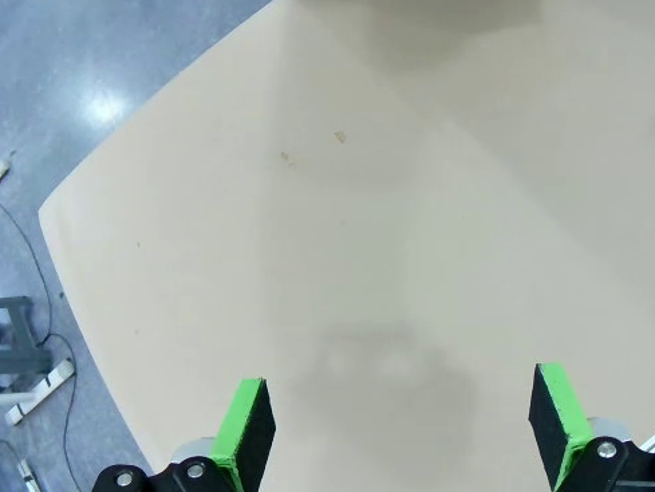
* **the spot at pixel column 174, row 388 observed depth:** 47 cm
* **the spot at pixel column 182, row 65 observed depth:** 156 cm
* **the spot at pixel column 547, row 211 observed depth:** 39 cm
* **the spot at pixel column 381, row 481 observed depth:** 40 cm
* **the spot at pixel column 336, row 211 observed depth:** 44 cm
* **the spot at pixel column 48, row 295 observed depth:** 163 cm
